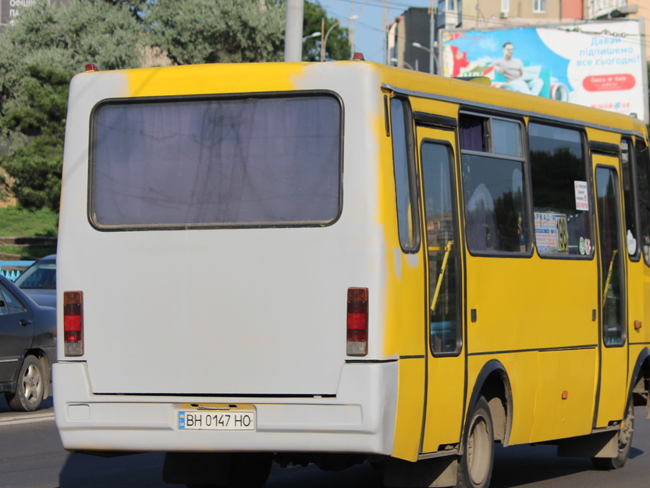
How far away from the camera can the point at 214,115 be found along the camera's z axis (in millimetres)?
7877

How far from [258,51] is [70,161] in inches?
1842

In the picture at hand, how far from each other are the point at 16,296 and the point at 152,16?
41645mm

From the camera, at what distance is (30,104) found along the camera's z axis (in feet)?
153

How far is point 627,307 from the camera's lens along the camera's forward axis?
34.7 feet

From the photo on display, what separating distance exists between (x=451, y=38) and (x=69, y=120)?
1685 inches

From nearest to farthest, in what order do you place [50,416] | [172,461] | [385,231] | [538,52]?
[385,231] < [172,461] < [50,416] < [538,52]

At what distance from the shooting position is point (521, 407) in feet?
29.3

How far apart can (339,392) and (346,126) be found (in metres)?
1.53

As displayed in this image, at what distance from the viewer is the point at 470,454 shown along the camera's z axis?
846 cm

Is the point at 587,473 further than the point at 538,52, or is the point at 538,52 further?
the point at 538,52

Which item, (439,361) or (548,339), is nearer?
(439,361)

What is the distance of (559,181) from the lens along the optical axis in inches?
383

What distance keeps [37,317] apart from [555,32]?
116 ft

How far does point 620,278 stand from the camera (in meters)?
10.5

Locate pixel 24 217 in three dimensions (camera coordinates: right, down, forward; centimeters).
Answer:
(-1013, -90, 4438)

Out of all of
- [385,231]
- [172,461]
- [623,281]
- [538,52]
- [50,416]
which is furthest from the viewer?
[538,52]

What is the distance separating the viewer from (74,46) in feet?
180

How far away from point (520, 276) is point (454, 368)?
3.86 ft

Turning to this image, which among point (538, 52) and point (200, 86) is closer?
point (200, 86)

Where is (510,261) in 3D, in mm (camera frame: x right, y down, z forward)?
(1258, 116, 8809)

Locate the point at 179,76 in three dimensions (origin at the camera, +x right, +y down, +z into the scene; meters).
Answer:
(-0.89, -1.02, 8.01)

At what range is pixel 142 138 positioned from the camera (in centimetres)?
804
